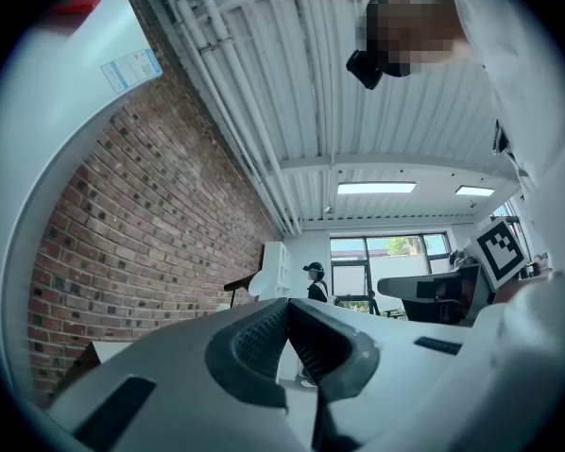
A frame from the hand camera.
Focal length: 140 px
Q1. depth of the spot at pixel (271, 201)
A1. The depth is 2.29 metres.

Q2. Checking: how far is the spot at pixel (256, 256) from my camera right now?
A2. Somewhere near 2.03 metres.

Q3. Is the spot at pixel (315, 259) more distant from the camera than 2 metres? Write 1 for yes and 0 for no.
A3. 1

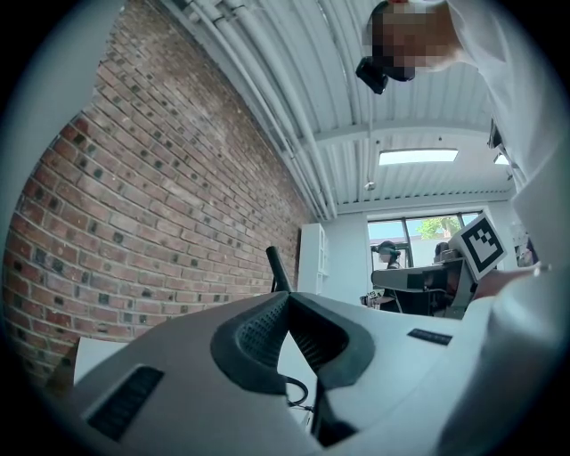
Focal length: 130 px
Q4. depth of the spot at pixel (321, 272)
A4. The depth is 1.73 metres.

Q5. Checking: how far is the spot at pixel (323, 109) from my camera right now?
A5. Somewhere near 1.26 metres.

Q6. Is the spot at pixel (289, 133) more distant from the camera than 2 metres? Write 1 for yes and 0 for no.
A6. 0

